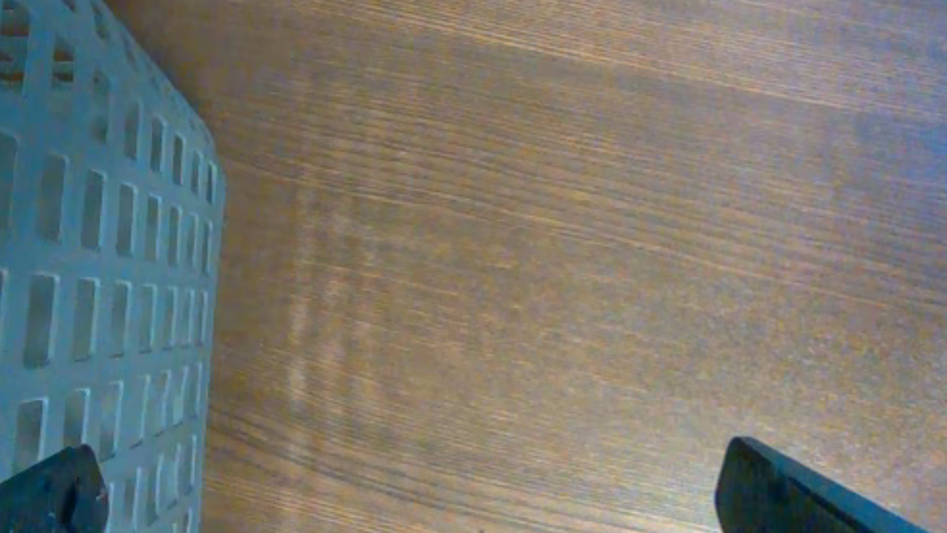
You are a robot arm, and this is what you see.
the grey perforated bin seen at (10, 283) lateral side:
left
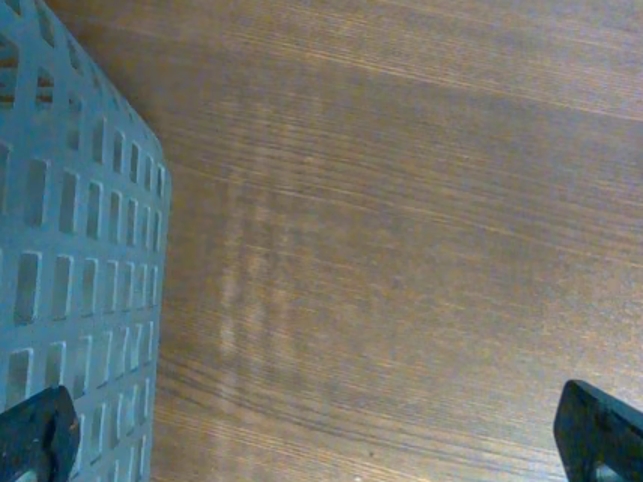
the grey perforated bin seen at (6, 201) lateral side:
left
